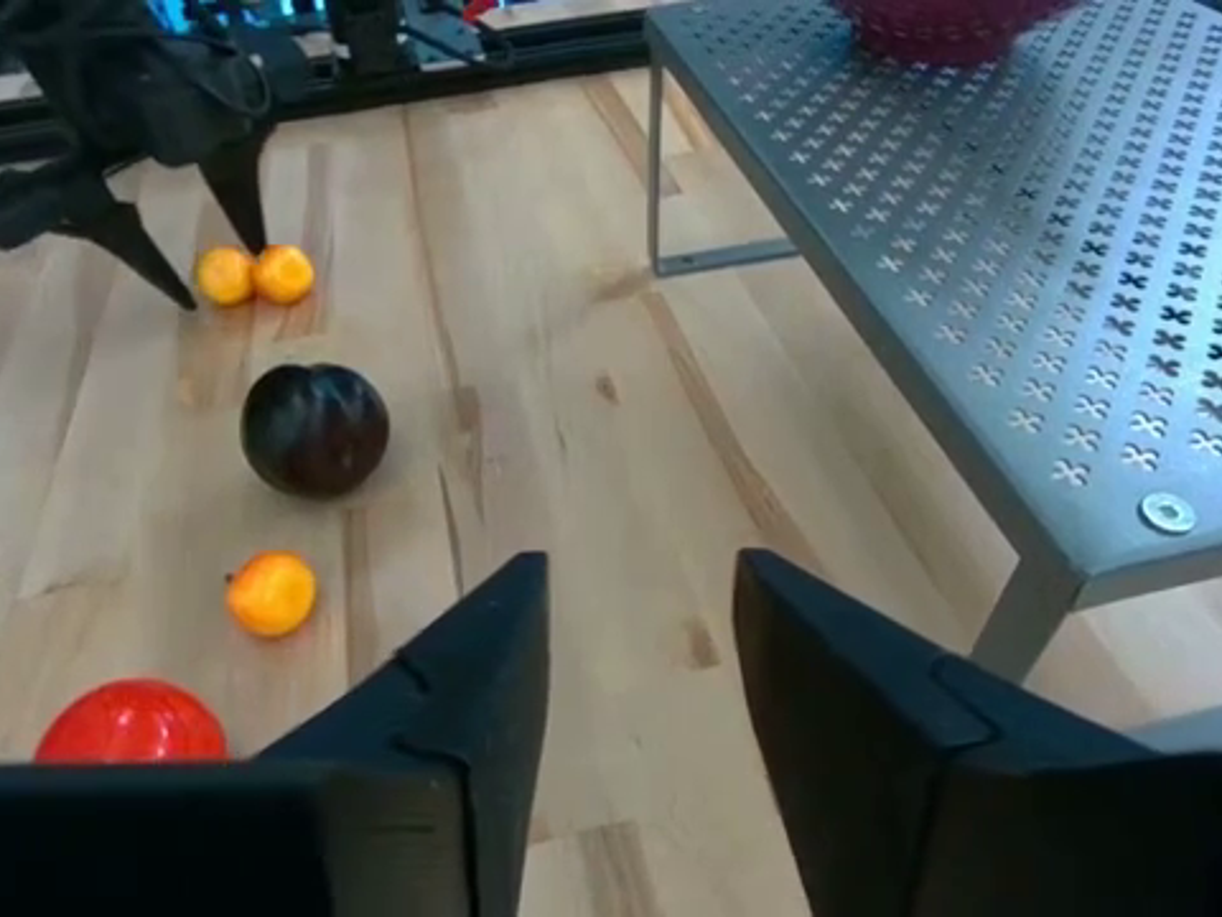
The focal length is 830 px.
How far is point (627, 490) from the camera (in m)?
0.357
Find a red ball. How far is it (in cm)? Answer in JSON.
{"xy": [136, 724], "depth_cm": 24.7}
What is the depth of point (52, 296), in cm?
49.2
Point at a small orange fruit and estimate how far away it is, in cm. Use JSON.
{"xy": [271, 587], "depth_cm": 30.2}
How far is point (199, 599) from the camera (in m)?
0.330
